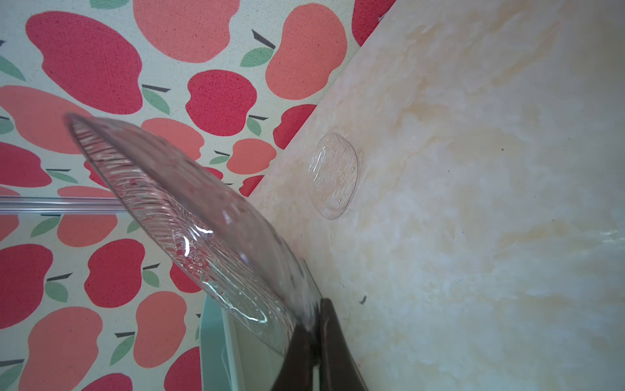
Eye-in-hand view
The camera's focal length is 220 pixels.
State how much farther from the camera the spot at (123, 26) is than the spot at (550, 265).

144 millimeters

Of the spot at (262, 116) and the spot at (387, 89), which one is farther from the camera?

the spot at (262, 116)

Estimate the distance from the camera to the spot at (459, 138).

249 millimeters

